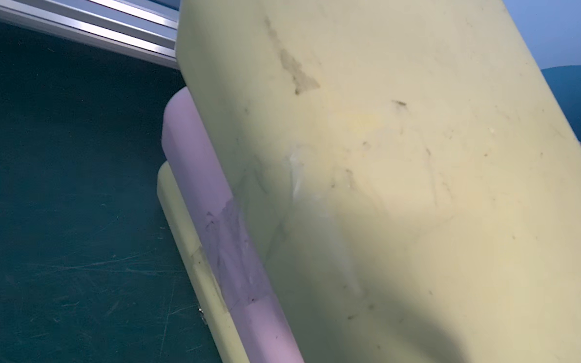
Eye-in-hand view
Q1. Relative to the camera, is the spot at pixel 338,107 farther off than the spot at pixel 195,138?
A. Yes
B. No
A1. B

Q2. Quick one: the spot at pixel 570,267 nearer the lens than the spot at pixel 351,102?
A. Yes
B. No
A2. B

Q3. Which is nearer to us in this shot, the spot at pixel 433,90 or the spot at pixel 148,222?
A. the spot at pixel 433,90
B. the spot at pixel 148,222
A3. A

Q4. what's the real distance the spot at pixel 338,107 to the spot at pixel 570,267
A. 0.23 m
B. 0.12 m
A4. B

